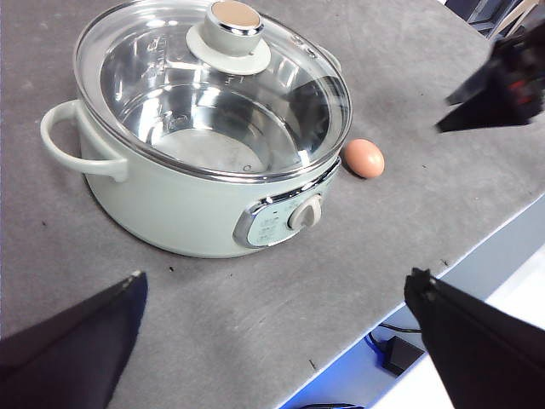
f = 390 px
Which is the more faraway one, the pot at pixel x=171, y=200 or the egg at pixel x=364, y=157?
The egg, by depth.
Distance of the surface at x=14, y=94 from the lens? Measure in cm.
Roughly 44.0 centimetres from the viewpoint.
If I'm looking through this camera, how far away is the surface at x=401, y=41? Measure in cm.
Approximately 78.3 centimetres.
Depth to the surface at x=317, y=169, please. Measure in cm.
Looks like 31.6 centimetres.
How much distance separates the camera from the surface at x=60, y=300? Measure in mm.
It's about 328 millimetres away.
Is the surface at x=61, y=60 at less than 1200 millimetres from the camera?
Yes
